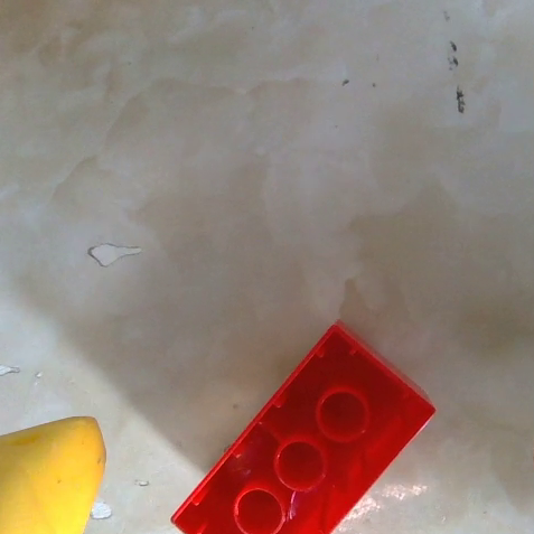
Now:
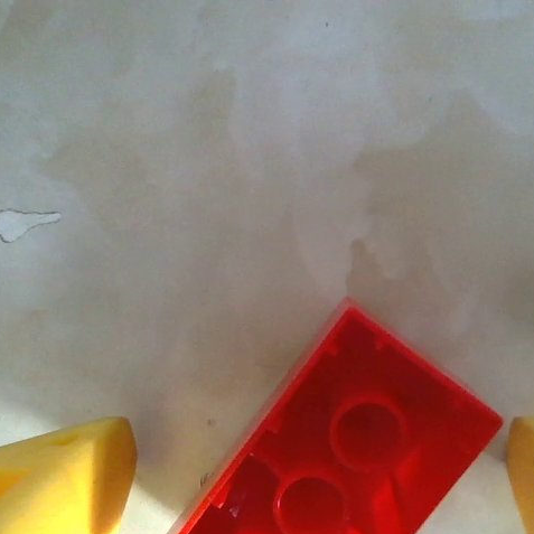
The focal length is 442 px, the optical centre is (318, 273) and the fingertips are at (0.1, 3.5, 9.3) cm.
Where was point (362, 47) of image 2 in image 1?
[360, 143]
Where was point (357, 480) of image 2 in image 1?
[333, 446]
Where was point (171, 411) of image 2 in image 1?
[206, 396]
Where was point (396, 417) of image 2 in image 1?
[362, 403]
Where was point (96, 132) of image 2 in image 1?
[171, 194]
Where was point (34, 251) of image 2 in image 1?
[120, 273]
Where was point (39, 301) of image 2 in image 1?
[121, 309]
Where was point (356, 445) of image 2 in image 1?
[333, 421]
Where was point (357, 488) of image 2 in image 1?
[333, 452]
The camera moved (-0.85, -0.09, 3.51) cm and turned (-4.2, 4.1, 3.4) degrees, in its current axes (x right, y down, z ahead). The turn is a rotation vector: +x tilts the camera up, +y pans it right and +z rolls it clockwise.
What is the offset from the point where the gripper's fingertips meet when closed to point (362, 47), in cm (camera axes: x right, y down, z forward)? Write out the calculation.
Same point in image 1: (360, 143)
Lens distortion: small
Without the rotation = (360, 143) rotated by (4.2, -4.1, -3.4) degrees = (320, 106)
Shift in y = 106 − 47 = 59 px
Pixels from centre = 106 − 273 = -167 px
Depth = (focal length × move down − pixels from centre × move ahead) ÷ shift = (442 × (-0.09) − (-167) × 3.51) ÷ 59 = (-39.78 − (-586.17)) ÷ 59 = 546.39 ÷ 59 = 9.3 cm
Right of the camera = (x − centre x) × depth ÷ focal length = (362 − 318) × 9.3 ÷ 442 = 0.9 cm
Down from the camera = (y − centre y) × depth ÷ focal length = (47 − 273) × 9.3 ÷ 442 = -4.8 cm
From the fingertips = (right, down, depth) − fingertips = (0.9, -4.8, 9.3) − (0.1, 3.5, 9.3) = (0.8, -8.3, 0.0) cm
Between the fingers? no
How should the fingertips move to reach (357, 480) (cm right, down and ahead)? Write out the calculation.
Same point in image 1: (333, 446)
Lens distortion: small
Without the rotation = (333, 446) rotated by (4.2, -4.1, -3.4) degrees = (310, 409)
Shift in y = 409 − 480 = -71 px
Pixels from centre = 409 − 273 = 136 px
Depth = (focal length × move down − pixels from centre × move ahead) ÷ shift = (442 × (-0.09) − 136 × 3.51) ÷ (-71) = (-39.78 − 477.36) ÷ (-71) = -517.14 ÷ (-71) = 7.3 cm
Right of the camera = (x − centre x) × depth ÷ focal length = (357 − 318) × 7.3 ÷ 442 = 0.6 cm
Down from the camera = (y − centre y) × depth ÷ focal length = (480 − 273) × 7.3 ÷ 442 = 3.4 cm
From the fingertips = (right, down, depth) − fingertips = (0.6, 3.4, 7.3) − (0.1, 3.5, 9.3) = (0.5, -0.1, -2.0) cm
Between the fingers? yes
